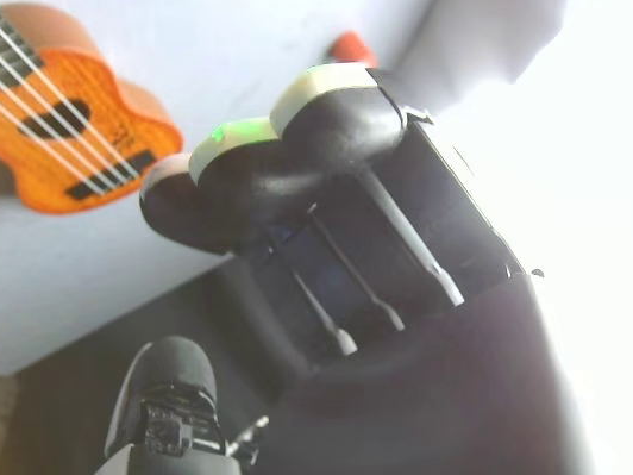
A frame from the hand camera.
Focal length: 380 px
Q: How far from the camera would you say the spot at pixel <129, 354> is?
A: 65.5 centimeters
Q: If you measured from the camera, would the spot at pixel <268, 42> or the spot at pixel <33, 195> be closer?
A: the spot at pixel <33, 195>
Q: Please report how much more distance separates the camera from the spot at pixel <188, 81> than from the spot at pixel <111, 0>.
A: 7.9 centimeters
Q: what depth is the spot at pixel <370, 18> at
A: 34.9 centimeters
